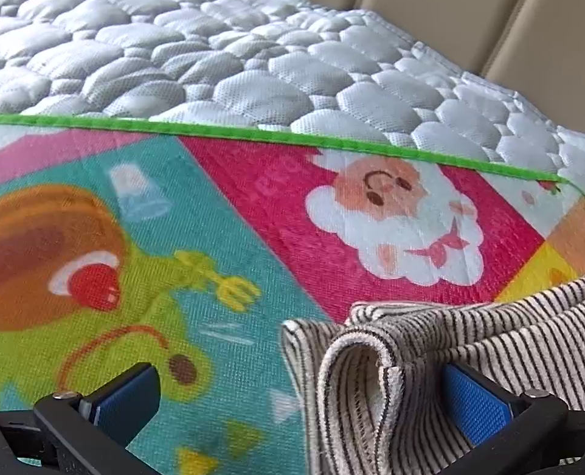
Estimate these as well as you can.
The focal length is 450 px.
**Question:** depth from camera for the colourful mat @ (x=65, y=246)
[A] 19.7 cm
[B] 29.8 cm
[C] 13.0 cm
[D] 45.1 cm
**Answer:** A

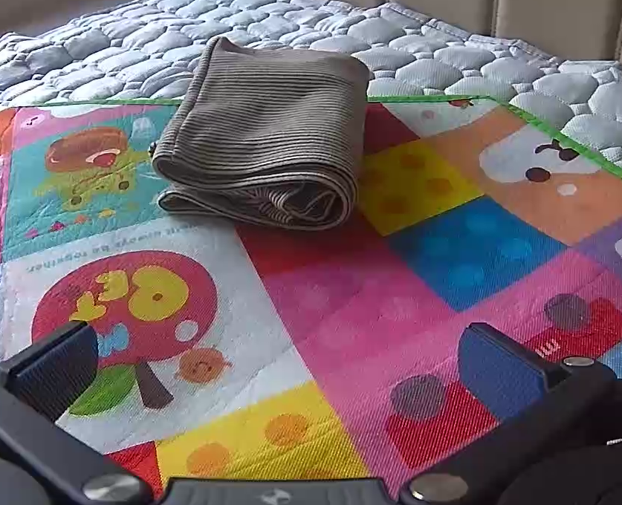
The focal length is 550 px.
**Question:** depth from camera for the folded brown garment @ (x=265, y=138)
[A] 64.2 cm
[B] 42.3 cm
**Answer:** B

